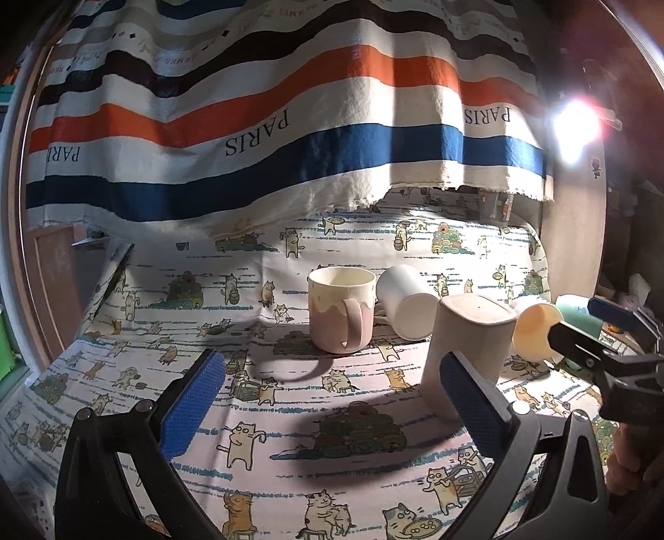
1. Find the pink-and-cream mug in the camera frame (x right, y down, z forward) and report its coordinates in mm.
(12, 35, 273)
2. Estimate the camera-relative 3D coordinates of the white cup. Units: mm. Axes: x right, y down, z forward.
(94, 30, 307)
